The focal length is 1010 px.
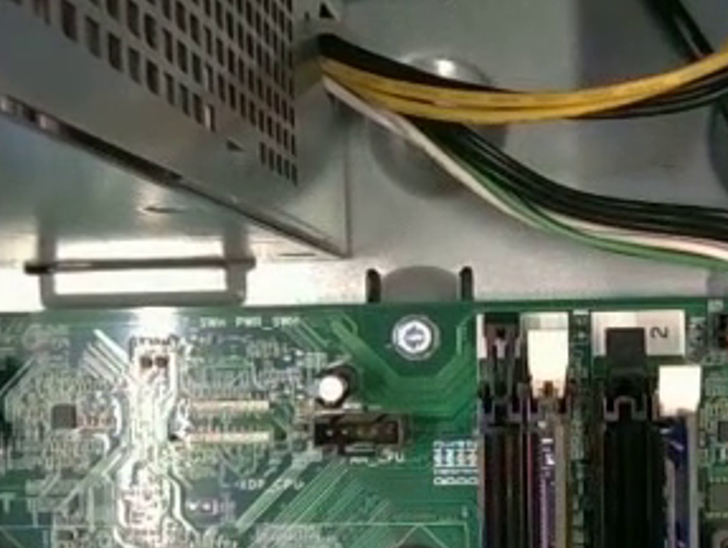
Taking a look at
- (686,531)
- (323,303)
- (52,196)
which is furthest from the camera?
(323,303)

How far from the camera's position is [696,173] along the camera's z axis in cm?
18.3

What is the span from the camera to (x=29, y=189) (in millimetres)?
108

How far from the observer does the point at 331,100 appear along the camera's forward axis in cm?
18.1

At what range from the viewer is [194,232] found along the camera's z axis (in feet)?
0.505

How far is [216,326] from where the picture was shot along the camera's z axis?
18.7cm

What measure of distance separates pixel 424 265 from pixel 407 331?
1.6 cm

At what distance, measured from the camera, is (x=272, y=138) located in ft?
0.467

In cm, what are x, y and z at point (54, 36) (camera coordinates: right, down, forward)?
(-2.3, -1.7, 8.0)

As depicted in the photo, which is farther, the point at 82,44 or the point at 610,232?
the point at 610,232

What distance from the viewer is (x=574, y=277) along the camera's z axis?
0.603 feet

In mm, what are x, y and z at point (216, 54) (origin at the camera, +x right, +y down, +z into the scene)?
(-16, -25, 120)

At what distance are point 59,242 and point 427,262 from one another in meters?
0.064

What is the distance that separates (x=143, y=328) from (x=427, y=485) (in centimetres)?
5.9

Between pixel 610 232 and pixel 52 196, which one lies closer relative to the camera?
pixel 52 196

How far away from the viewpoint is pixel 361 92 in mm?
172

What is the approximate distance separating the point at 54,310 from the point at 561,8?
10.9 centimetres

